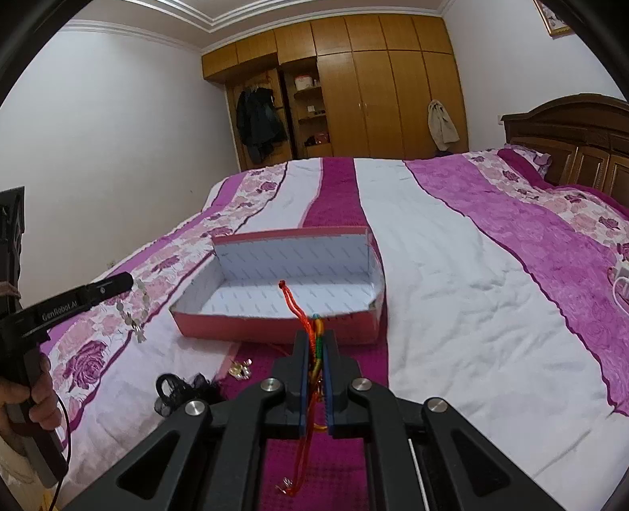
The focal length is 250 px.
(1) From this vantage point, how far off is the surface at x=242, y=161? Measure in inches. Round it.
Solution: I'd say 128 in.
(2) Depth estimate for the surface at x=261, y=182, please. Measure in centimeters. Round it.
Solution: 127 cm or so.
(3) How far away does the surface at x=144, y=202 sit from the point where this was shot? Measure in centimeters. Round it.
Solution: The surface at x=144, y=202 sits about 167 cm away.
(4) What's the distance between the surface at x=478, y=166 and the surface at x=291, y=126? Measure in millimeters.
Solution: I'd say 2452 mm.
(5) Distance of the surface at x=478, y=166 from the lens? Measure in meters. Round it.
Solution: The surface at x=478, y=166 sits about 1.08 m away.
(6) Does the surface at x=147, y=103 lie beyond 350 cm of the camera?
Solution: No
